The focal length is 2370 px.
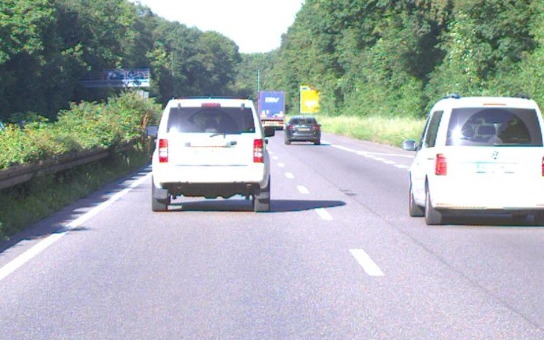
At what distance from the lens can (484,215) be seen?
32.1 meters

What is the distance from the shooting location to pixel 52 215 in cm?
3130

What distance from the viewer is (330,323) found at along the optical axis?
17.5m

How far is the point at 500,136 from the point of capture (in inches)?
1242

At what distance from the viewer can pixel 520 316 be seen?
18409mm

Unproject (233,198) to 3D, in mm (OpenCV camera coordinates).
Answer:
(-582, 434, 36035)

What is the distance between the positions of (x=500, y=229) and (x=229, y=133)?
17.5ft

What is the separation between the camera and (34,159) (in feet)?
110

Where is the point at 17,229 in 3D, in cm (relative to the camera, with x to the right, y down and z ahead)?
(-288, 66, 2687)

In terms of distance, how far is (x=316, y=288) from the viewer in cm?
2106

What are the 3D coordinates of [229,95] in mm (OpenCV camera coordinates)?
(-643, -1115, 35559)

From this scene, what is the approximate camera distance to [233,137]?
3508 cm

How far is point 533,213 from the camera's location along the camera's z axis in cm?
3205
